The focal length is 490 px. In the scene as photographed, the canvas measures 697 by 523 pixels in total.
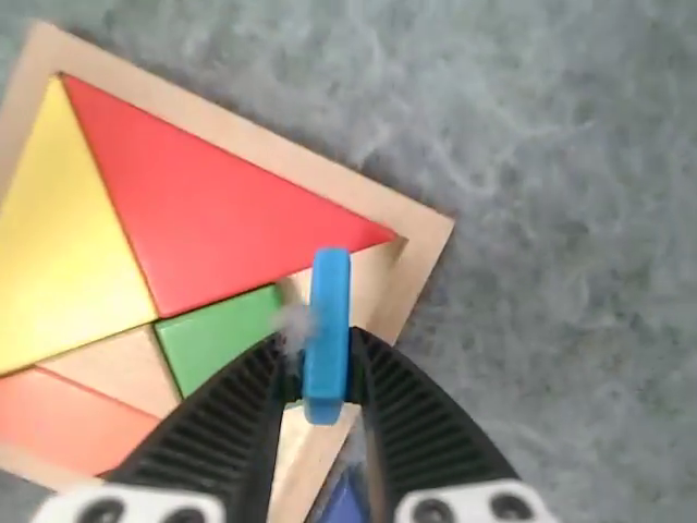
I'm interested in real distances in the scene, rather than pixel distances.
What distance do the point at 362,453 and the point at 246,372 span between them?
6.9 centimetres

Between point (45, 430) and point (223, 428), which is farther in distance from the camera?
point (45, 430)

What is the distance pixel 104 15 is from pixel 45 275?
7.3cm

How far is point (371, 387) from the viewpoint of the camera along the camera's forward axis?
0.339 ft

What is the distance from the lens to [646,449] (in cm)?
15.7

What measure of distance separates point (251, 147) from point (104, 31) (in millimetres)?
54

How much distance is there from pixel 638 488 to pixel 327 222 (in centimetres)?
13.2

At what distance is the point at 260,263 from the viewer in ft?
0.443

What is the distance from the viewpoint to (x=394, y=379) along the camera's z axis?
105 millimetres

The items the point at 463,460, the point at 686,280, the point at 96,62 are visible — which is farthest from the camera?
the point at 686,280

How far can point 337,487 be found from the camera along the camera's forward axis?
0.157m

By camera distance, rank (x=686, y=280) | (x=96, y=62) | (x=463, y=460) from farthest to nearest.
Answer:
(x=686, y=280) > (x=96, y=62) > (x=463, y=460)

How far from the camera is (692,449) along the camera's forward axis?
15.7 centimetres

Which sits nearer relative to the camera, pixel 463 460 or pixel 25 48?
pixel 463 460

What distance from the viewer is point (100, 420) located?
0.142 metres

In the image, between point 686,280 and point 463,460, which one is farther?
point 686,280

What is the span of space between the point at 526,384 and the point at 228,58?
0.428 feet

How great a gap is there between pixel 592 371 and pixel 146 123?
0.148 m

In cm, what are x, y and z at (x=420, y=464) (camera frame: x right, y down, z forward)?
(1.3, 3.5, 8.4)

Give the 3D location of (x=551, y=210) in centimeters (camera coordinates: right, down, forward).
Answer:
(6.1, -1.3, 14.5)

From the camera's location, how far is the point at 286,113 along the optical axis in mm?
141

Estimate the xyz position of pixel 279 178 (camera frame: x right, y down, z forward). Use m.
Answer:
(-0.017, -0.021, 0.133)

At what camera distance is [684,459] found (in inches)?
6.20
